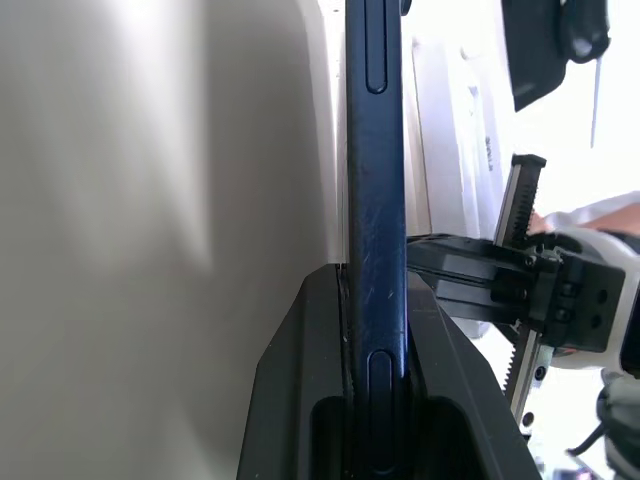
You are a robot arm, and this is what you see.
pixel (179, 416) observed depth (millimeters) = 106
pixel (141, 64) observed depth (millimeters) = 103
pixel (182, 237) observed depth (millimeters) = 111
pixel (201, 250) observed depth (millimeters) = 116
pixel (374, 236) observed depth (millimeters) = 64
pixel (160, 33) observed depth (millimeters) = 109
